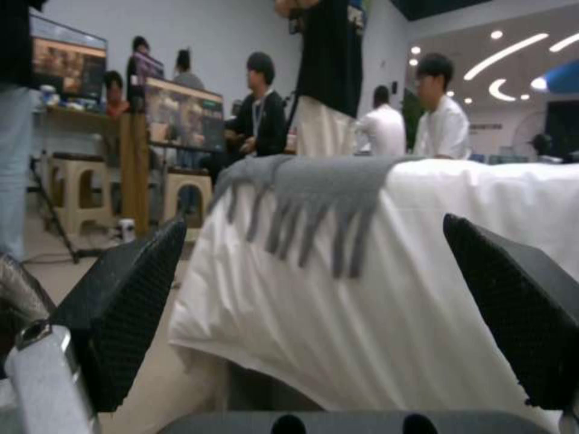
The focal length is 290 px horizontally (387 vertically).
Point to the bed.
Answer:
[362, 289]

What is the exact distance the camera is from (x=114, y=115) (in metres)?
2.800
